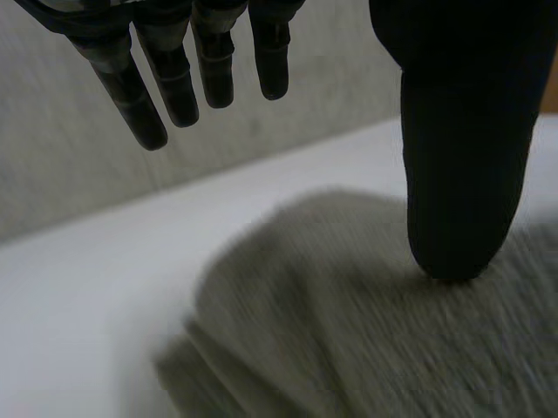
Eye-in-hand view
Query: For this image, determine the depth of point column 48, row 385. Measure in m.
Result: about 0.216m
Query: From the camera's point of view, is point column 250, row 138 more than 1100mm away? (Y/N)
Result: N
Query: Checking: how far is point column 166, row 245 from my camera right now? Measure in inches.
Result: about 14.9in
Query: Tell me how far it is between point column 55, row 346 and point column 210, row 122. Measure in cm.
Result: about 47.5cm
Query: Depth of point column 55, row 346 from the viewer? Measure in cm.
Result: about 25.4cm
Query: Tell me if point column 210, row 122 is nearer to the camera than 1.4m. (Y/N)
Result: Y
